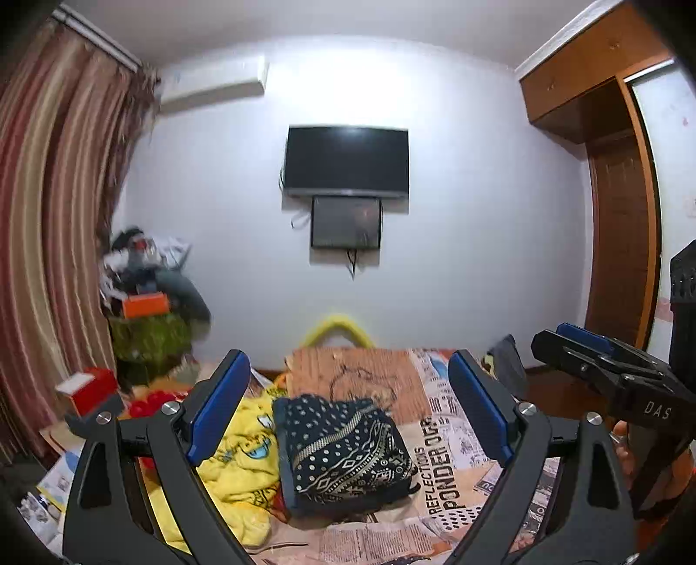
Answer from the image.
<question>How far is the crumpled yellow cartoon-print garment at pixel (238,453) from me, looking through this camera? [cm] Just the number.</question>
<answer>43</answer>
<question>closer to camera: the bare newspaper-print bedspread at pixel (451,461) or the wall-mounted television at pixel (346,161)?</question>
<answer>bare newspaper-print bedspread</answer>
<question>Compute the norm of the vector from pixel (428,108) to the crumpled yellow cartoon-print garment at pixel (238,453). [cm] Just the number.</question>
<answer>196</answer>
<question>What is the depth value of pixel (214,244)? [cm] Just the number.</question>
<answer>153</answer>
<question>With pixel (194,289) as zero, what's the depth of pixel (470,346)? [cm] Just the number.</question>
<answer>25</answer>
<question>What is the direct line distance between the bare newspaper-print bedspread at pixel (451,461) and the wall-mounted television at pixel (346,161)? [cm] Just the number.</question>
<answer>146</answer>
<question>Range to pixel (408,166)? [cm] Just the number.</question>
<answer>144</answer>
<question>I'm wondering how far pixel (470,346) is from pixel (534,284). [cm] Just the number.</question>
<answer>68</answer>
